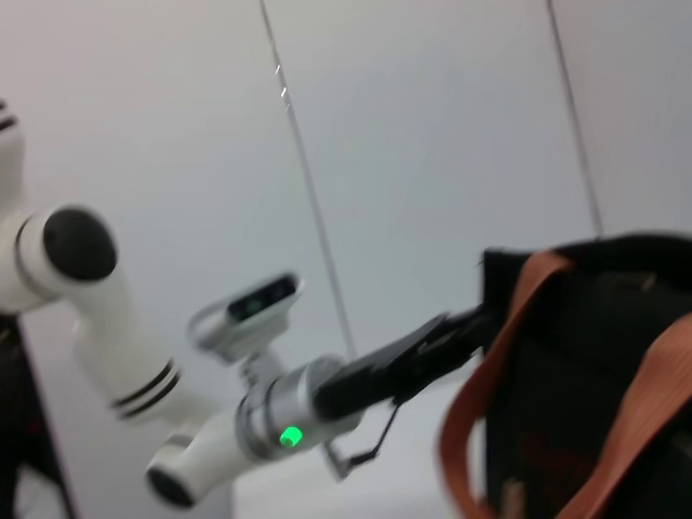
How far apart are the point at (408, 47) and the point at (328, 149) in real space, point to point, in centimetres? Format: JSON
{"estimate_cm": 18}
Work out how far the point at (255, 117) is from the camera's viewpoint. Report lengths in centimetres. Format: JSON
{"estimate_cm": 86}
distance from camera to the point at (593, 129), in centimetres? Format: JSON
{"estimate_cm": 92}
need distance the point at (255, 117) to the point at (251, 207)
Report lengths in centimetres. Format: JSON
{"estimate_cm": 12}
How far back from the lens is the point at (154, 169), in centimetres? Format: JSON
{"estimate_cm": 84}
